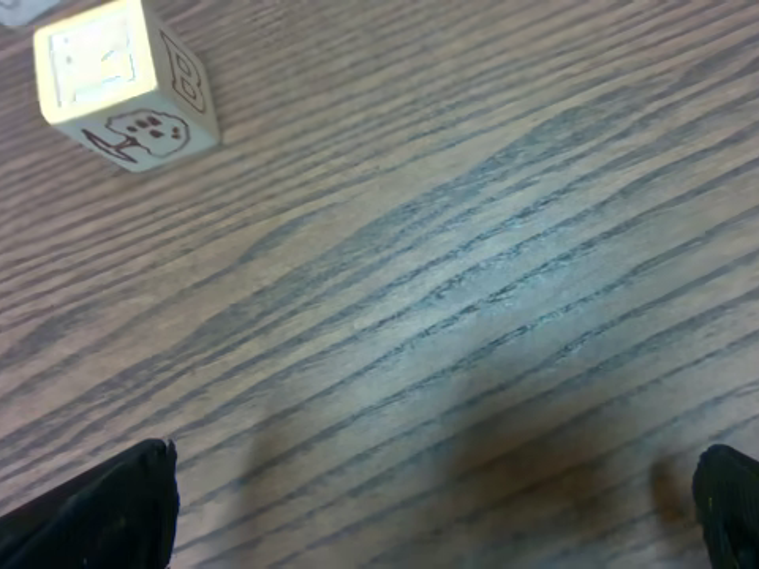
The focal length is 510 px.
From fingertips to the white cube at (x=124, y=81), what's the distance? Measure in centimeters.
12.2
